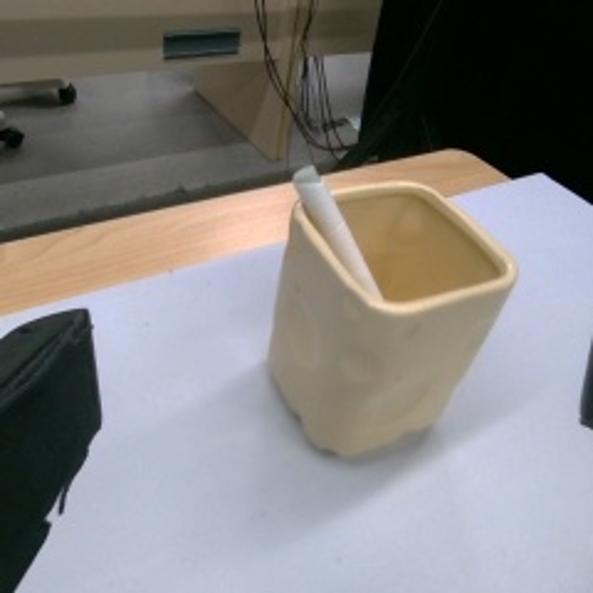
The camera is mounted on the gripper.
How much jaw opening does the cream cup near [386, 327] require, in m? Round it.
~0.10 meters
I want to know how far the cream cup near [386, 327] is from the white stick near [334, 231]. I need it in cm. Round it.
~5 centimeters
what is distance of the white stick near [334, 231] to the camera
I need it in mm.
~234 millimeters
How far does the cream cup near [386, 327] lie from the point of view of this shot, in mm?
~200 millimeters
